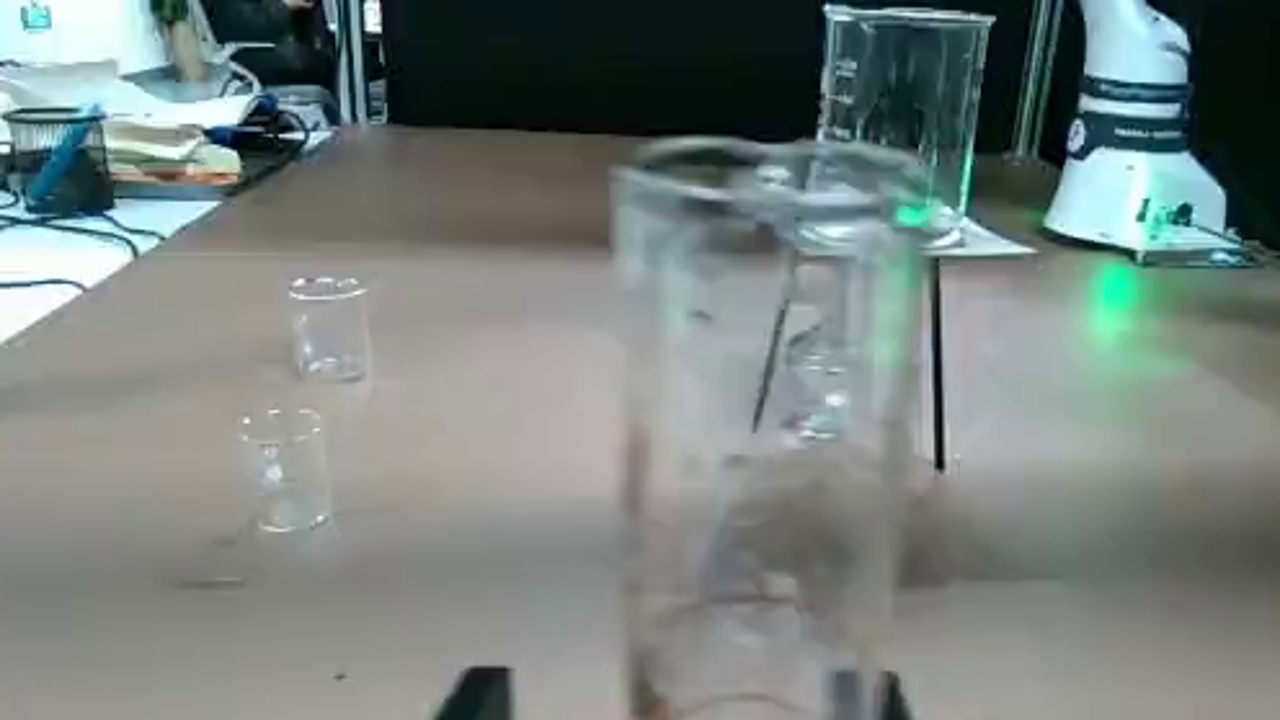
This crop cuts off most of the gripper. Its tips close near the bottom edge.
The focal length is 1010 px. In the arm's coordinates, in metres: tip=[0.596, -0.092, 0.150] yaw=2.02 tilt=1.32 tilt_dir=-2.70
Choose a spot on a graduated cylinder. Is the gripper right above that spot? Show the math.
Graduated cylinder: pixel (760, 421)
Where the gripper would land: (684, 710)
Error right in the picture ≈ 0.009 m
Error up in the picture ≈ -0.018 m (measured parallel to the ground, though from here the point appears above the landing spot)
Picture right, in the arm's axes = (cos(yaw), sin(yaw)) = (cos(2.02), sin(2.02)) = (-0.434, 0.901)
Picture up, in the arm's axes = (-sin(yaw), cos(yaw)) = (-0.901, -0.434)
Move = error right * picture right + error up * picture up = 0.009 * (-0.434, 0.901) + (-0.018) * (-0.901, -0.434) = (0.012, 0.016) m
New position = tip + move = (0.596, -0.092) + (0.012, 0.016) = (0.608, -0.076) m
Distance to move = sqrt(0.012^2 + 0.016^2) = 0.02000 m
Lined up (within 0.02 m)? 0.02000 >= 0.02, so no
